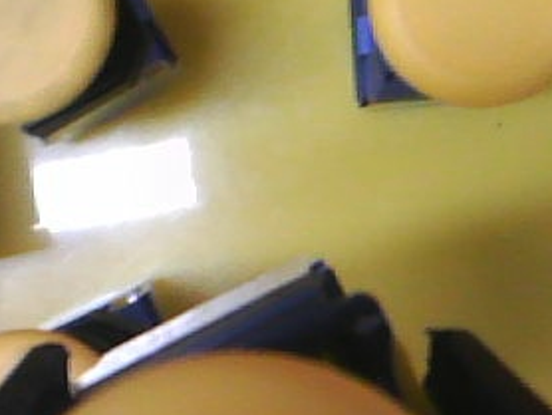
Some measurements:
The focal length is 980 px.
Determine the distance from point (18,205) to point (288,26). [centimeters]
About 8.2 cm
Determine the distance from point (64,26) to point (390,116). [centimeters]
About 10.0 cm
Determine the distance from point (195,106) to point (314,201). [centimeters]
About 3.8 cm
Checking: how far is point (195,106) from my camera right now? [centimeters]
About 24.4 cm
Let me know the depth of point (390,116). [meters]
About 0.243 m
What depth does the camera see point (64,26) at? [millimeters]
About 169 mm
